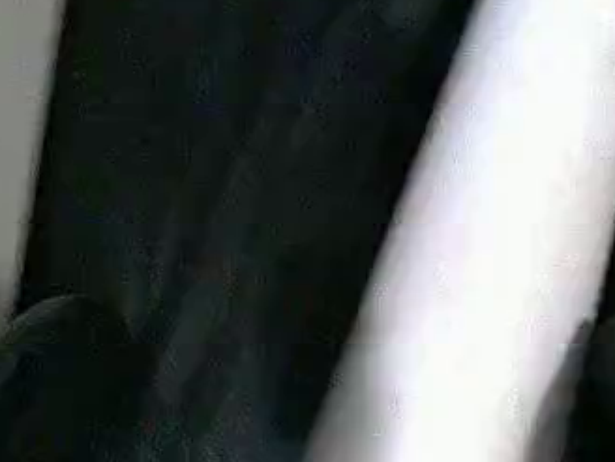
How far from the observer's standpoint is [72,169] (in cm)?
16.2

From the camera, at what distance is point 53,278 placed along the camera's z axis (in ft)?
0.49

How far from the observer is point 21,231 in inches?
5.95

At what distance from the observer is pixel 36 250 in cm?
15.3

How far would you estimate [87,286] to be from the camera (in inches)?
6.00

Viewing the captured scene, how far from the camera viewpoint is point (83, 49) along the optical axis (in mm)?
173

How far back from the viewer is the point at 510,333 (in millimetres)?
95

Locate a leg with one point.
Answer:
(501,303)
